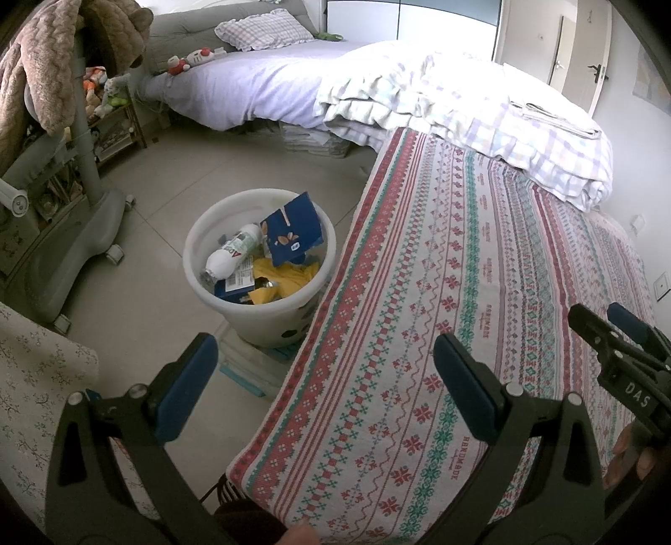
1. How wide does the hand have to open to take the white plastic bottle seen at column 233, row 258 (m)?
0.034 metres
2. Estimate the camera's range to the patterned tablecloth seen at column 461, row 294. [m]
0.242 metres
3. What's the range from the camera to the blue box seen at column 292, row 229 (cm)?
32.1 centimetres
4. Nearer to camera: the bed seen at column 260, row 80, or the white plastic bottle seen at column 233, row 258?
the white plastic bottle
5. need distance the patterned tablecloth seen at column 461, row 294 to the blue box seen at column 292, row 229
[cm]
21.4 centimetres
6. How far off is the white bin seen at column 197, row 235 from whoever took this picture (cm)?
29.7 centimetres
